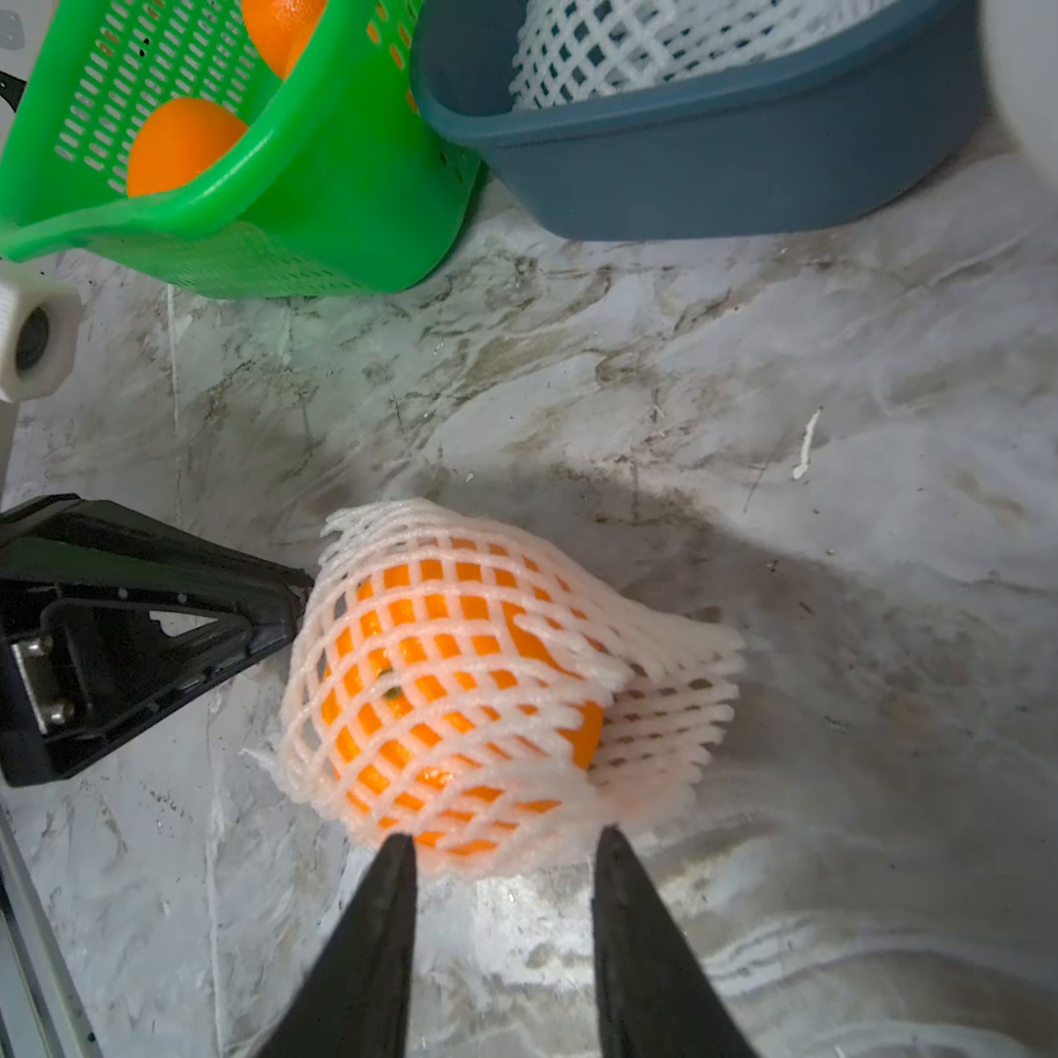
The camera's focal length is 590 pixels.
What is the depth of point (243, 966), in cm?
21.9
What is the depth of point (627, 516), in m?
0.182
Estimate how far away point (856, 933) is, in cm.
13.0
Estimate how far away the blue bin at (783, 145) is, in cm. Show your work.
Actual span ~ 14.2 cm
Opposite edges: (427, 120), (980, 120)
Span in the image = 980 - 427 = 553 px
Distance = focal length * actual span / span in the image = 590 * 14.2 / 553 = 15.2 cm
